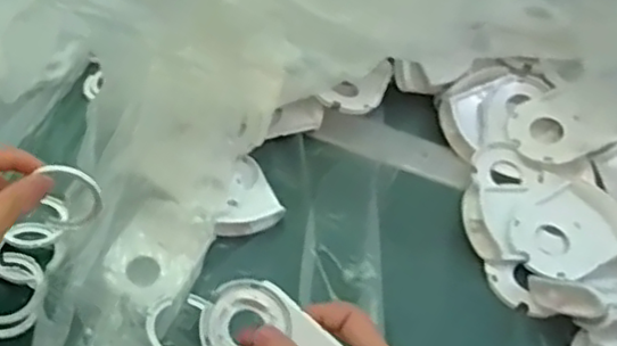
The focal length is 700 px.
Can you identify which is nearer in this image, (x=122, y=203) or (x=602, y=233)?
(x=122, y=203)

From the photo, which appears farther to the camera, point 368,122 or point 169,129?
point 368,122

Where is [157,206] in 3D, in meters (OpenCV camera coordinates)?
(-0.106, 0.024, 0.484)

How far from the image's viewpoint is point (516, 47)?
23.91 inches

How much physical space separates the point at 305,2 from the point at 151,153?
0.520ft

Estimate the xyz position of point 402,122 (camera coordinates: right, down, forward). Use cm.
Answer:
(7.6, -4.4, 61.9)

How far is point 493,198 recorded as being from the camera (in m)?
0.55

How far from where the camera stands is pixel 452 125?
0.61 meters

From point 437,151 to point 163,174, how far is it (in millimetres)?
234

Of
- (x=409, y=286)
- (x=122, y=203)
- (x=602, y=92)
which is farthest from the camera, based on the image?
(x=602, y=92)

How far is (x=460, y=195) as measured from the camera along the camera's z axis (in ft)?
1.86

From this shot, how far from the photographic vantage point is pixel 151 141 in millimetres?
495

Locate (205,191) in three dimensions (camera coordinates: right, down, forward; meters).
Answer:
(-0.076, 0.014, 0.507)

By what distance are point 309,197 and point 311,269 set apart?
0.206 ft

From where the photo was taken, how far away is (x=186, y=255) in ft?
1.56

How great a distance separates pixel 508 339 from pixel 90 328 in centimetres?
27.4

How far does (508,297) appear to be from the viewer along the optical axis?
522 mm

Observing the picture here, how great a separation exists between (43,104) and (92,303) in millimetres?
201

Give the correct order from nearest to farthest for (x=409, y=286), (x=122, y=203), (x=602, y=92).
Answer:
(x=122, y=203) → (x=409, y=286) → (x=602, y=92)

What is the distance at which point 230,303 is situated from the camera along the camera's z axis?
0.41 metres

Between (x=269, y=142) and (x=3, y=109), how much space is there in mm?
220

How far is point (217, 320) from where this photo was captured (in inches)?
15.99

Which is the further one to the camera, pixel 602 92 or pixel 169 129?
pixel 602 92
